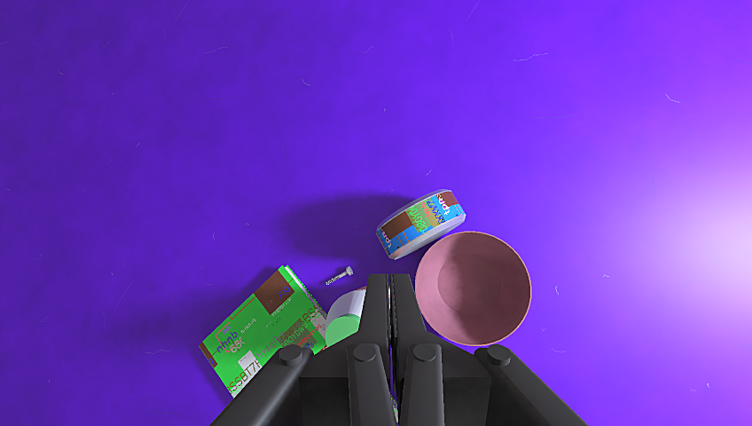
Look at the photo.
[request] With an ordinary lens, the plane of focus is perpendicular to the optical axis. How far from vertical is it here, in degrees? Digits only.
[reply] 76
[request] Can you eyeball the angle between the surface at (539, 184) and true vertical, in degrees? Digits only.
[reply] 90
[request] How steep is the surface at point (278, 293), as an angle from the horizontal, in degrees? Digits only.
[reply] 0
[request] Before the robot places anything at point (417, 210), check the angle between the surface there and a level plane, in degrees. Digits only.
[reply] 7
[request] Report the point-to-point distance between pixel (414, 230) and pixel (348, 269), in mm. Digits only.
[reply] 116
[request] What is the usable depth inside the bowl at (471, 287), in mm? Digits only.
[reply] 45
